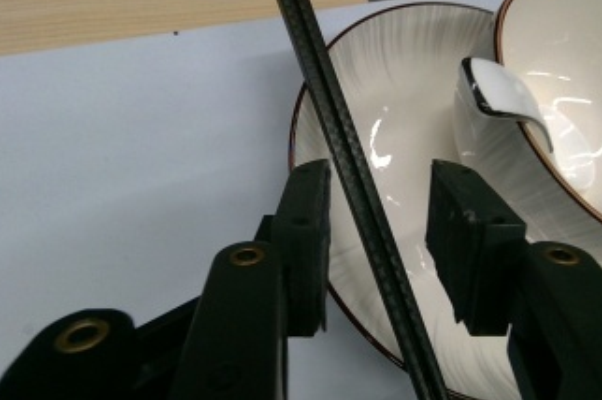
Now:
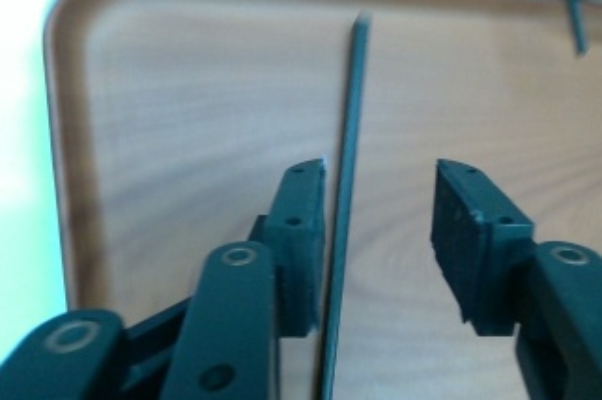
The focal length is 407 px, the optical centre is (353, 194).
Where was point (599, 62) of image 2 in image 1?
out of view
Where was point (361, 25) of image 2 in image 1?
out of view
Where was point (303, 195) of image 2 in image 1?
on the gripper
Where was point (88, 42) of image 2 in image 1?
out of view
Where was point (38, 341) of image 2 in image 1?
on the gripper
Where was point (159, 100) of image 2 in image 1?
out of view
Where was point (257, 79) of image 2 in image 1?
out of view
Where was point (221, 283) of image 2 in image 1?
on the gripper
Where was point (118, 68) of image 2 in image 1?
out of view
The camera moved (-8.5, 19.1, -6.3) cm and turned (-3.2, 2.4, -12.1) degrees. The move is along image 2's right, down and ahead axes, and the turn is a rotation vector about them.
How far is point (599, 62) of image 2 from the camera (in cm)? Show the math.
Same point in image 1: out of view, so can't triangulate
Depth ≈ 24.1 cm
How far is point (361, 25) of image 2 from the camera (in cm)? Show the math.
Same point in image 1: out of view, so can't triangulate
Depth ≈ 17.7 cm
